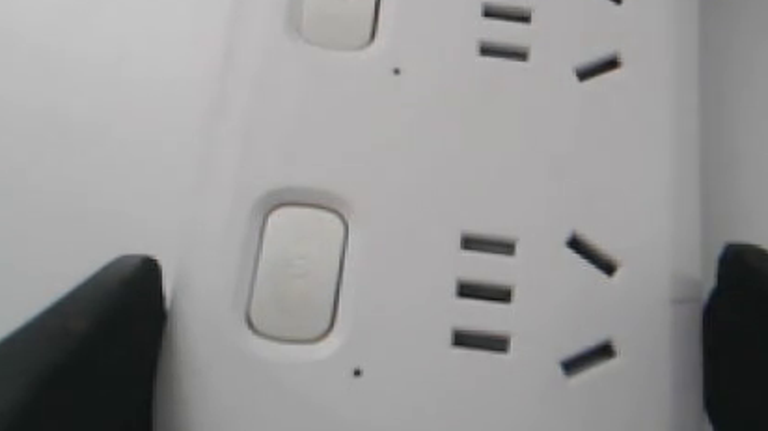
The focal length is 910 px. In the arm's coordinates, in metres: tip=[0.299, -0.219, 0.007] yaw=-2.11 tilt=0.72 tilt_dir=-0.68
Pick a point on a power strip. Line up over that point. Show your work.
Power strip: at (450, 133)
Where the gripper would land: (440, 354)
Offset right in the image ≈ 0.000 m
Offset up in the image ≈ 0.027 m
Image right, in the arm's axes = (cos(yaw), sin(yaw)) = (cos(-2.11), sin(-2.11)) = (-0.513, -0.858)
Image up, in the arm's axes = (-sin(yaw), cos(yaw)) = (0.858, -0.513)
Move = offset right × image right + offset up × image up = 0.000 × (-0.513, -0.858) + 0.027 × (0.858, -0.513) = (0.023, -0.014) m
New position = tip + move = (0.299, -0.219) + (0.023, -0.014) = (0.322, -0.233) m
Length of the move = √(0.023² + (-0.014)²) = 0.027 m
Lined up before moving (within 0.02 m)? 0.027 ≥ 0.02, so no
